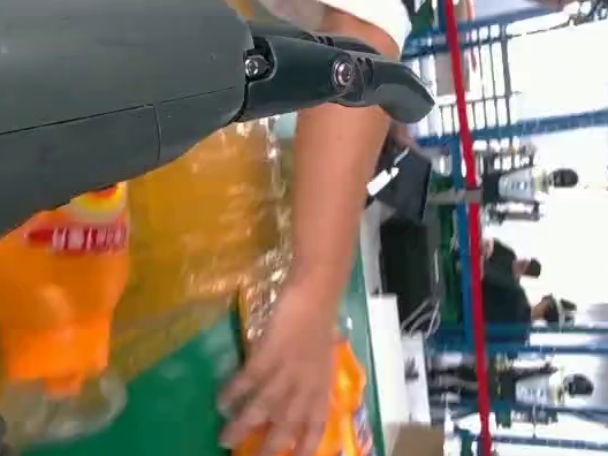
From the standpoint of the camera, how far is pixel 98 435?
12.09 inches

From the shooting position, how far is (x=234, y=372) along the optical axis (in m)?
0.476

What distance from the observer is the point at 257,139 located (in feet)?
1.691

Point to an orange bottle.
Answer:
(47,289)

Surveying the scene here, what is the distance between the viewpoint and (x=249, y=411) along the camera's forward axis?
16.29 inches
